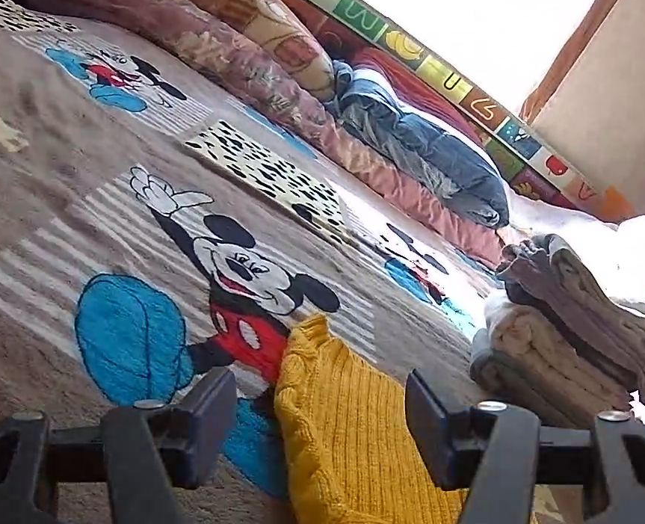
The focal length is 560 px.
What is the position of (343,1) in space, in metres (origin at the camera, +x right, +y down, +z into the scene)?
(0.066, -0.818, 1.618)

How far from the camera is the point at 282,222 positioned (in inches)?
26.78

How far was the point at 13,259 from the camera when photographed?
0.296m

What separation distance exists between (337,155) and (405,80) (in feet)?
1.652

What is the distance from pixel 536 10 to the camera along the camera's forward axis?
1683mm

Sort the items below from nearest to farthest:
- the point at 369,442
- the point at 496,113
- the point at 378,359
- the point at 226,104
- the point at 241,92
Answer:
the point at 369,442, the point at 378,359, the point at 226,104, the point at 241,92, the point at 496,113

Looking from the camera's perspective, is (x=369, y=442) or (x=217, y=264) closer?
(x=369, y=442)

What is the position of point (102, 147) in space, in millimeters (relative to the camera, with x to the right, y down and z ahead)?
(-219, -113, 517)

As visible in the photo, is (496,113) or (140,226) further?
(496,113)

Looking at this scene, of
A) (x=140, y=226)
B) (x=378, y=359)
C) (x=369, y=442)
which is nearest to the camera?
(x=369, y=442)

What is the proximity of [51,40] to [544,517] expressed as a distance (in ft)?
2.913

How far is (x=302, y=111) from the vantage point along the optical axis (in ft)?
4.232

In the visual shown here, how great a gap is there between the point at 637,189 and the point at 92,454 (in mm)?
2252

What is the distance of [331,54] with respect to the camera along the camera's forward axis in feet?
5.511

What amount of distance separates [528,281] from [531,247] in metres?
0.063

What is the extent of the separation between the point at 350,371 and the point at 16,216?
26.7 centimetres

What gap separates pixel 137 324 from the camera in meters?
0.326

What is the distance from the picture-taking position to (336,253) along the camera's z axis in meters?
0.704

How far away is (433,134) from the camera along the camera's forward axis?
1.394m

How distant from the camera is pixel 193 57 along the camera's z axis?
4.042 ft

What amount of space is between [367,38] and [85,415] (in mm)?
1646

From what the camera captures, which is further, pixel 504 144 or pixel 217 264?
pixel 504 144

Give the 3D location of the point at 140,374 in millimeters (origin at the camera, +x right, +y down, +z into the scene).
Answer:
(-99, 62, 289)
